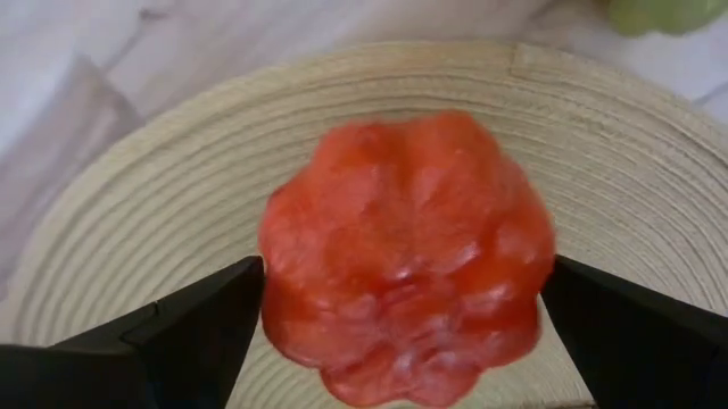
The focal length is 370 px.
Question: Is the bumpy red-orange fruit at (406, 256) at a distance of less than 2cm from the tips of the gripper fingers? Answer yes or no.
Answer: no

